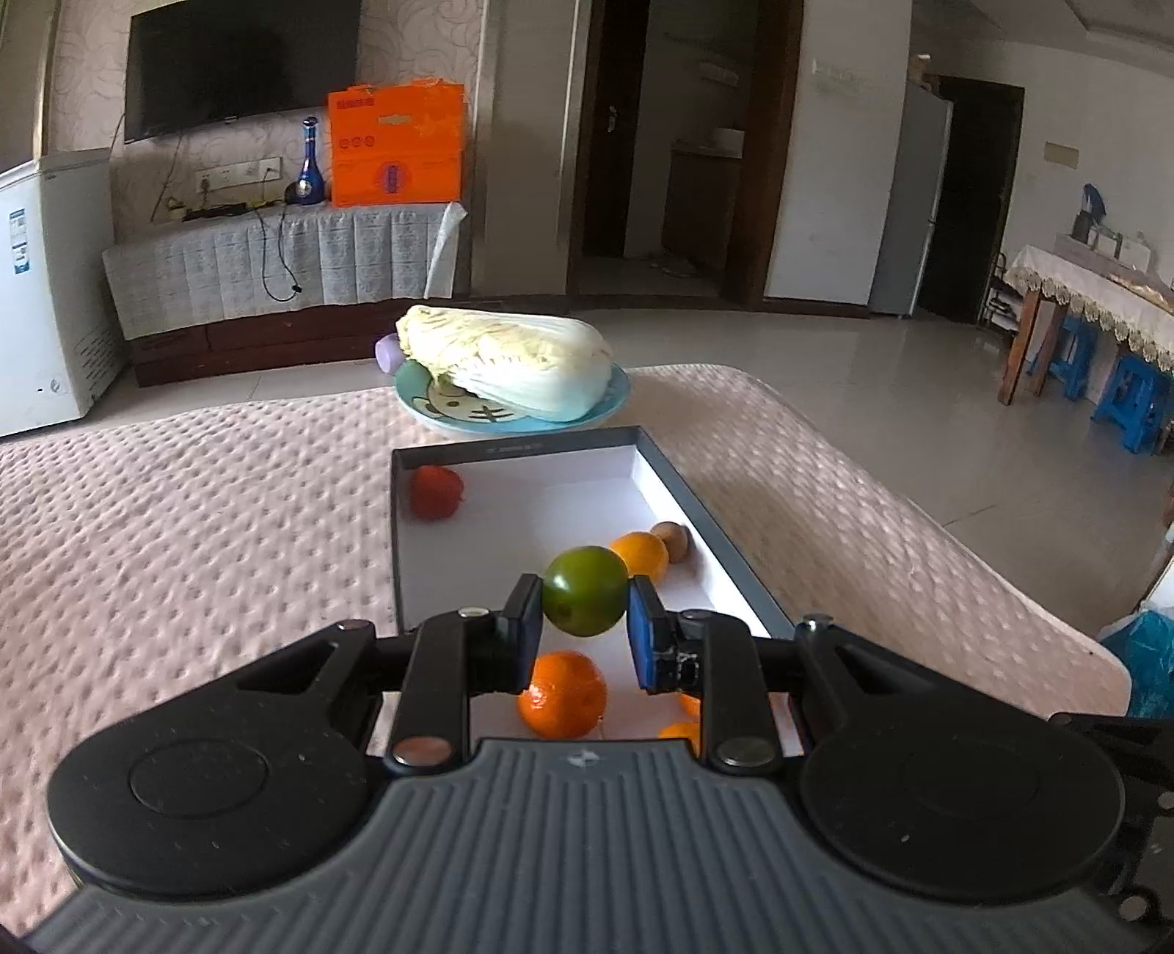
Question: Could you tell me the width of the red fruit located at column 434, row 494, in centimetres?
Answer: About 3.4 centimetres.

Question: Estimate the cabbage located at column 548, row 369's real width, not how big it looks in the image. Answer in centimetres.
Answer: 7.5 centimetres

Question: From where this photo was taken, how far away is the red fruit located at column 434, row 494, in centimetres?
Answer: 33.4 centimetres from the camera.

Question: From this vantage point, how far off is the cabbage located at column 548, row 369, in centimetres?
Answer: The depth is 42.0 centimetres.

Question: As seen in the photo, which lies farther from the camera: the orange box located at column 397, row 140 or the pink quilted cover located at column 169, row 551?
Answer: The orange box, by depth.

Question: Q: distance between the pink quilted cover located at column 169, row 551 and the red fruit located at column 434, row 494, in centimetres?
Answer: Just about 19.5 centimetres.

